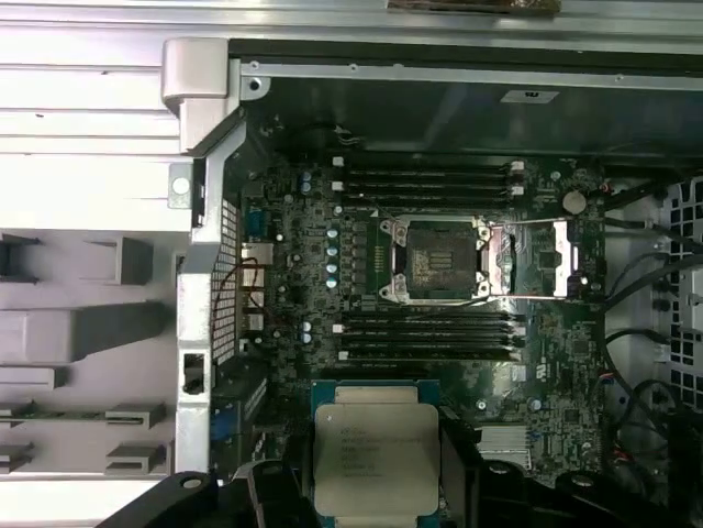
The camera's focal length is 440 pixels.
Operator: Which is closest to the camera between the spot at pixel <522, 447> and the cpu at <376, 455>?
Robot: the cpu at <376, 455>
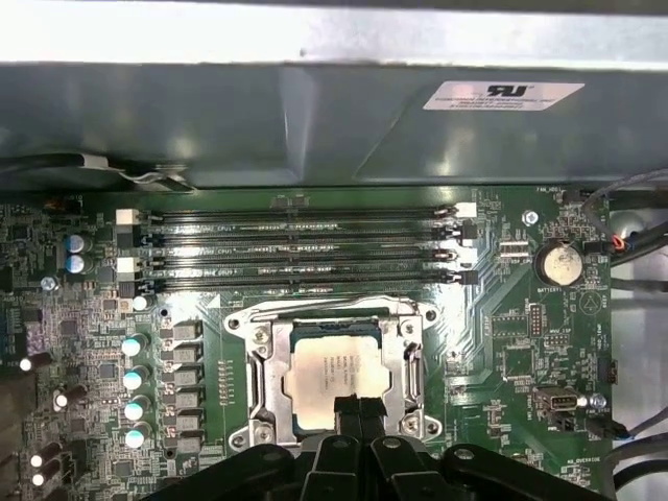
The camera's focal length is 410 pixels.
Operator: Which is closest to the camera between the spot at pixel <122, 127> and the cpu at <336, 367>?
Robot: the spot at pixel <122, 127>
